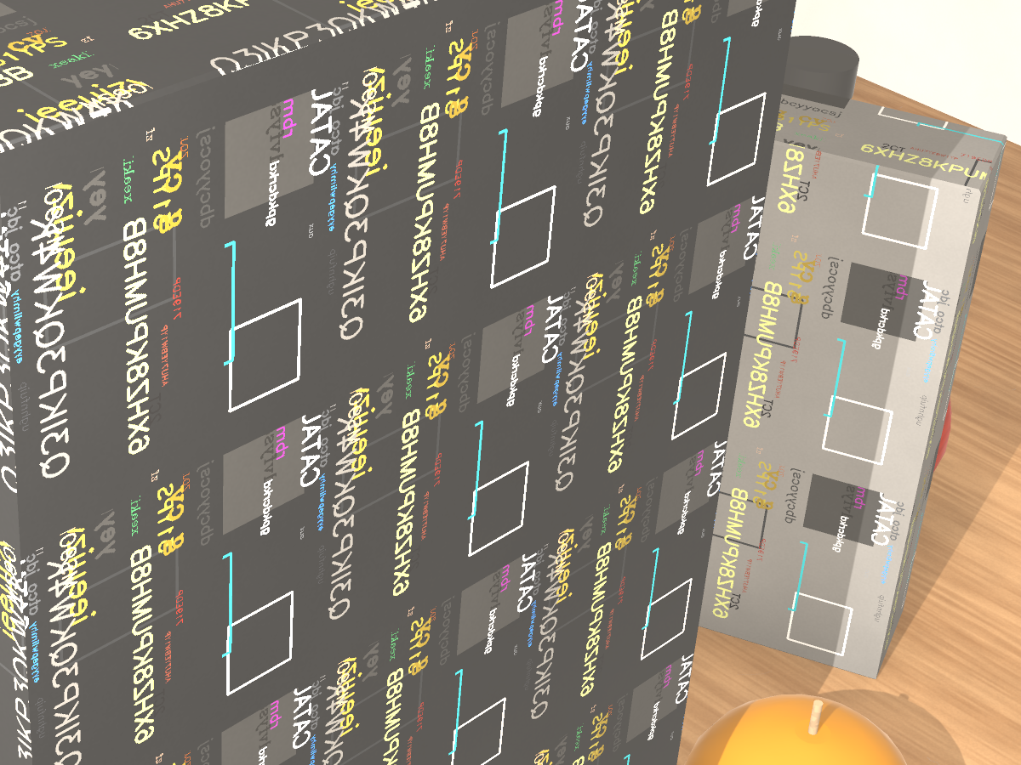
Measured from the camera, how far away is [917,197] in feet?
2.061

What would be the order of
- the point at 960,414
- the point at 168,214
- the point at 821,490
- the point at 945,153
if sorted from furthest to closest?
the point at 960,414, the point at 821,490, the point at 945,153, the point at 168,214

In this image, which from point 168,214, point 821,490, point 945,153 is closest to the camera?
point 168,214

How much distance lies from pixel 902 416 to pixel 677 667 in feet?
0.531

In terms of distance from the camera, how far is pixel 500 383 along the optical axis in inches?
16.83

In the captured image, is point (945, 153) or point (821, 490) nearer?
point (945, 153)

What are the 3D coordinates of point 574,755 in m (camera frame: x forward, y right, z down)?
(0.516, 0.015, 0.085)

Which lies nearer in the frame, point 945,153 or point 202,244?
point 202,244

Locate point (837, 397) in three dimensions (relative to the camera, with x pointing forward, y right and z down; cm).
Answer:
(67.0, 9.7, 0.4)

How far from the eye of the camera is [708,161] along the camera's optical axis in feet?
1.467

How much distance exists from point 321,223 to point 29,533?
0.069 m

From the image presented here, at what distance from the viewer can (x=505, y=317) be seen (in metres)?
0.419

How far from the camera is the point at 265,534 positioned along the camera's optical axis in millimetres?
394

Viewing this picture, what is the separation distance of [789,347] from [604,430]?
215 millimetres

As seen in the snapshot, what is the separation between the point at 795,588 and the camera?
711 mm

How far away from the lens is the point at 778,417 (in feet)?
2.236

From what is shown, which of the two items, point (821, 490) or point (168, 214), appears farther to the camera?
point (821, 490)

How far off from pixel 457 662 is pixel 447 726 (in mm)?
17

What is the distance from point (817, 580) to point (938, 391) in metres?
0.081

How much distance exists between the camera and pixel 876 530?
68.9cm

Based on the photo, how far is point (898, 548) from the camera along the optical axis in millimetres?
689

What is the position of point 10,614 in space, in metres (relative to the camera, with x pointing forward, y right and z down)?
(0.360, -0.080, 0.037)

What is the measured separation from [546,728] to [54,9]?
0.217 metres
